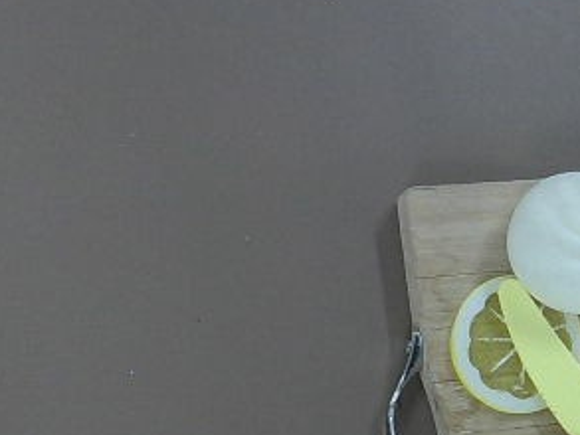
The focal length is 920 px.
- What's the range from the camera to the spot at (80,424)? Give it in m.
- 0.364 metres
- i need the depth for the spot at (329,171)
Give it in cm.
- 41.0 centimetres
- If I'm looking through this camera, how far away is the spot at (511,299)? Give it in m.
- 0.385 metres
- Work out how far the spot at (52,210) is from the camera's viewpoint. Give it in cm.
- 38.7 centimetres
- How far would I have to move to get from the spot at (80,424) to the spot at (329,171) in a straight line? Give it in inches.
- 6.0 inches
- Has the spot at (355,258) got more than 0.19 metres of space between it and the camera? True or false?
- True
